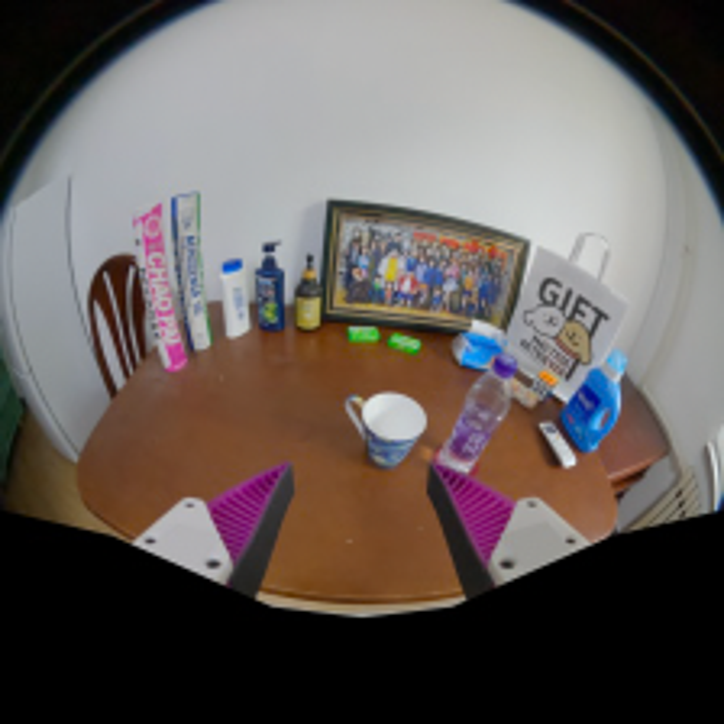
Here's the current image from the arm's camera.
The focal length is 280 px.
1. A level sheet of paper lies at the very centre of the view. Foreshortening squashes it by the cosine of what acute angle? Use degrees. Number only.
53
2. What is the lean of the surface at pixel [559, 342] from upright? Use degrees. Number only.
3
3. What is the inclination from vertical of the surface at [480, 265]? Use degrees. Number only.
11
